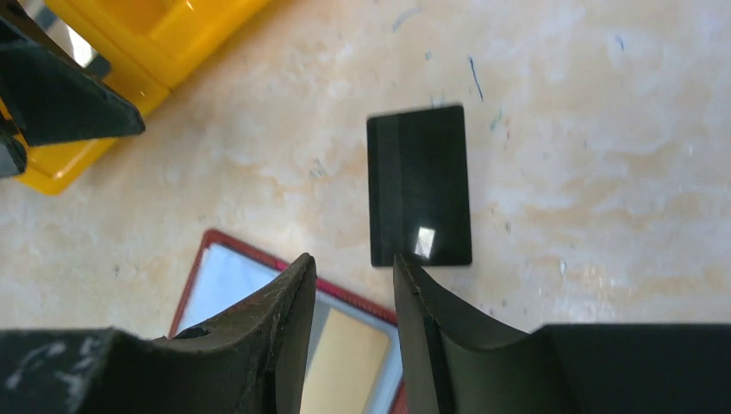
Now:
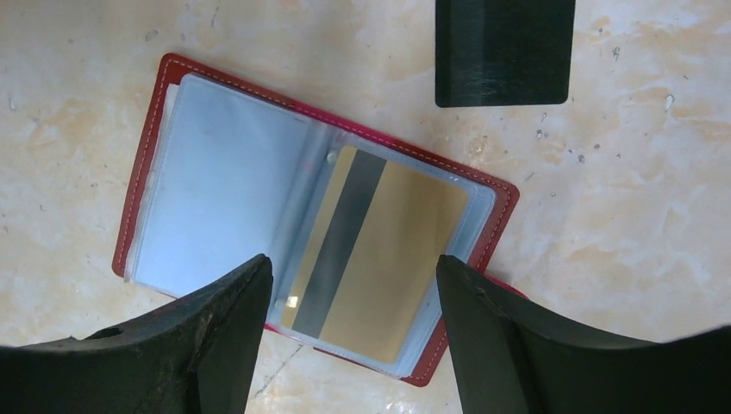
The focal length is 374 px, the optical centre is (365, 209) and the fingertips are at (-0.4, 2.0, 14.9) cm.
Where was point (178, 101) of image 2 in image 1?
[206, 261]
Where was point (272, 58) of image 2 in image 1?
[267, 232]
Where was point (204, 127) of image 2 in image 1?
[218, 280]
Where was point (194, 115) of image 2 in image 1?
[214, 270]
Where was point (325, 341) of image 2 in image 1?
out of view
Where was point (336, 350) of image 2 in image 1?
out of view
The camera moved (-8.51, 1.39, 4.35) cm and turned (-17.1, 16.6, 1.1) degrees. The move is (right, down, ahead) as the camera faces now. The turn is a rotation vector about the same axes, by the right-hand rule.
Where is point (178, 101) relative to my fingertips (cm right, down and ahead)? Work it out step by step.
In image 1: (206, 261)
Lens distortion: small
Corrected for the turn = (206, 261) rotated by (17.1, -16.6, -1.1) degrees = (54, 152)
Parallax in x = 54 − 178 = -124 px
Pixels from centre = 54 − 365 = -311 px
Depth = (focal length × move right − pixels from centre × move ahead) / parallax = (374 × (-8.51) − (-311) × 4.35) / (-124) = (-3182.74 − (-1352.85)) / (-124) = -1829.89 / (-124) = 14.8 cm
Right of the camera = (x − centre x) × depth / focal length = (178 − 365) × 14.8 / 374 = -7.4 cm
Down from the camera = (y − centre y) × depth / focal length = (101 − 209) × 14.8 / 374 = -4.3 cm
Offset = (right, down, depth) − fingertips = (-7.4, -4.3, 14.8) − (-0.4, 2.0, 14.9) = (-7.0, -6.3, -0.1) cm
If I closed now, would that point be between the fingertips? no
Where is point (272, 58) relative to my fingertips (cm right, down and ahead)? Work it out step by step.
In image 1: (267, 232)
Lens distortion: small
Corrected for the turn = (267, 232) rotated by (17.1, -16.6, -1.1) degrees = (131, 117)
Parallax in x = 131 − 272 = -141 px
Pixels from centre = 131 − 365 = -234 px
Depth = (focal length × move right − pixels from centre × move ahead) / parallax = (374 × (-8.51) − (-234) × 4.35) / (-141) = (-3182.74 − (-1017.9)) / (-141) = -2164.84 / (-141) = 15.4 cm
Right of the camera = (x − centre x) × depth / focal length = (272 − 365) × 15.4 / 374 = -3.8 cm
Down from the camera = (y − centre y) × depth / focal length = (58 − 209) × 15.4 / 374 = -6.2 cm
Offset = (right, down, depth) − fingertips = (-3.8, -6.2, 15.4) − (-0.4, 2.0, 14.9) = (-3.4, -8.2, 0.5) cm
If I closed now, would that point be between the fingertips? no
